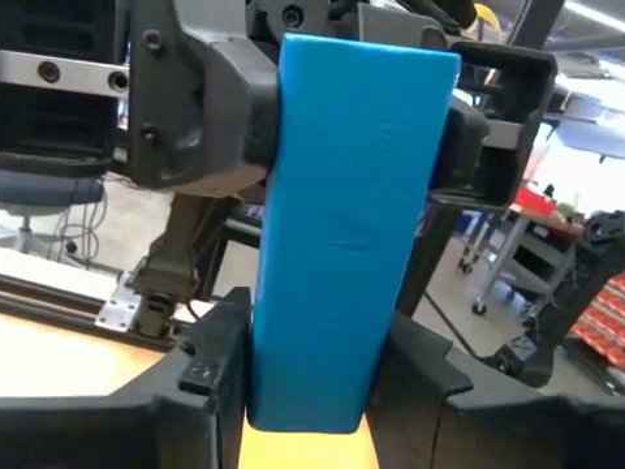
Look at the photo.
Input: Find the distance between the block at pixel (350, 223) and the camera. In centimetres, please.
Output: Roughly 7.5cm.
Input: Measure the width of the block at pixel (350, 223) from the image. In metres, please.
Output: roughly 0.027m
